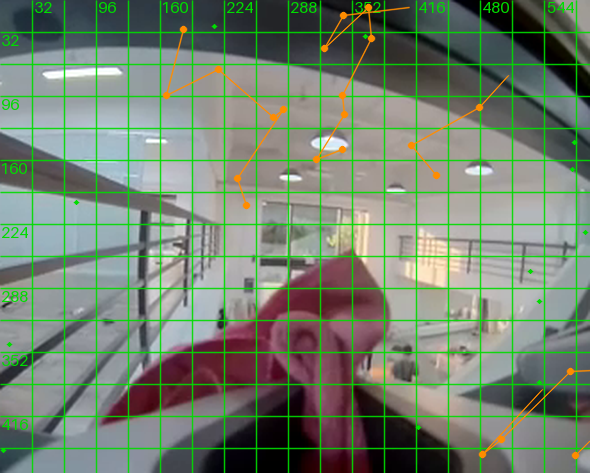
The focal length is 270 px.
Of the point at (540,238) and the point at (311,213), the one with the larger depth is the point at (311,213).
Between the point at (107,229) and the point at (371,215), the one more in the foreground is the point at (107,229).
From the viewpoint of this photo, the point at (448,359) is 19 feet away.
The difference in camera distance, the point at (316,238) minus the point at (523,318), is 19 feet.
